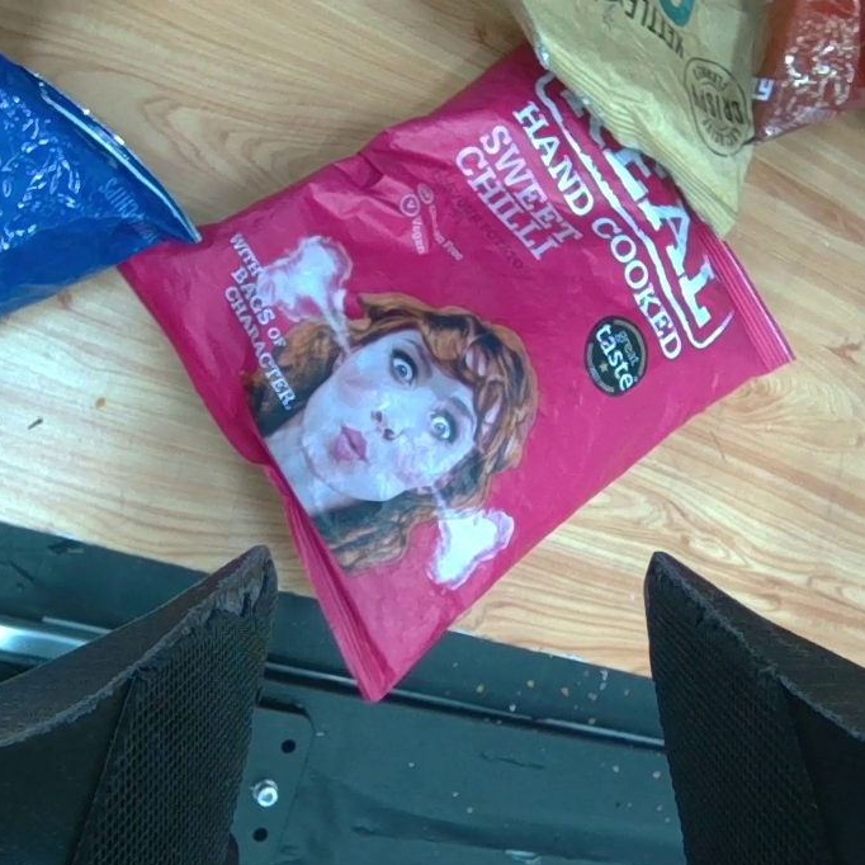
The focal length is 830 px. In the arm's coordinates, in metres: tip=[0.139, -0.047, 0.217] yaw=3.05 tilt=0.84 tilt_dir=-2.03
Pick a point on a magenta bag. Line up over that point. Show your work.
Magenta bag: at (459, 382)
Spot straight below the gripper: (295, 472)
Offset right in the image ≈ 0.060 m
Offset up in the image ≈ 0.033 m
Image right, in the arm's axes = (cos(yaw), sin(yaw)) = (cos(3.05), sin(3.05)) = (-0.996, 0.091)
Image up, in the arm's axes = (-sin(yaw), cos(yaw)) = (-0.091, -0.996)
Move = offset right × image right + offset up × image up = 0.060 × (-0.996, 0.091) + 0.033 × (-0.091, -0.996) = (-0.063, -0.027) m
Target = tip + move = (0.139, -0.047) + (-0.063, -0.027) = (0.076, -0.074) m
Length of the move = √((-0.063)² + (-0.027)²) = 0.069 m
Lined up before the move (within 0.02 m)? 0.069 ≥ 0.02, so no
